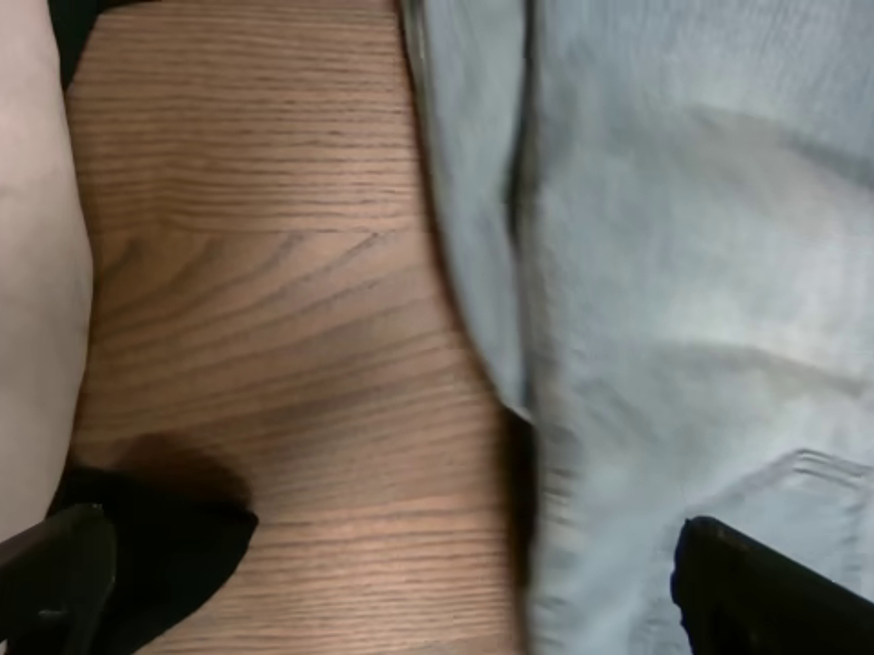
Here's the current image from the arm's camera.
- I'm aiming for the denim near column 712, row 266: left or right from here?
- That's right.
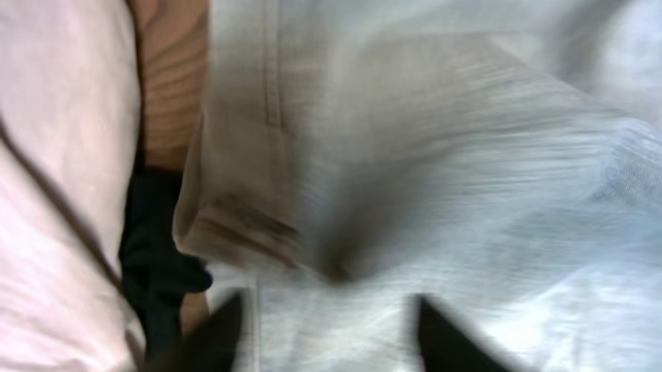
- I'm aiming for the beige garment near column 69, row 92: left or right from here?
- That's left.
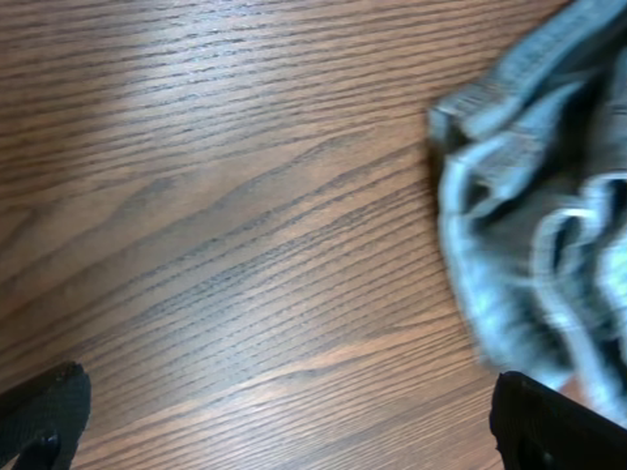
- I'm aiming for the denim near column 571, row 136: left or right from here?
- That's right.
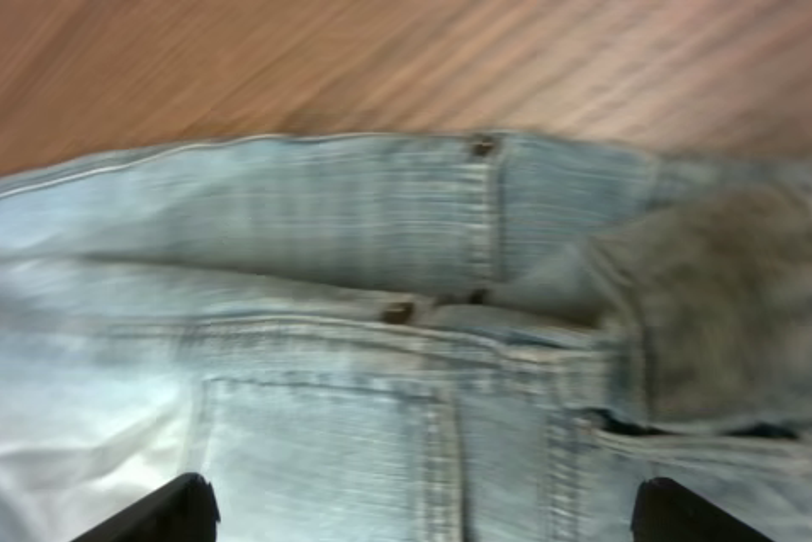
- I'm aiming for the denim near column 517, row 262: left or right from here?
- That's right.
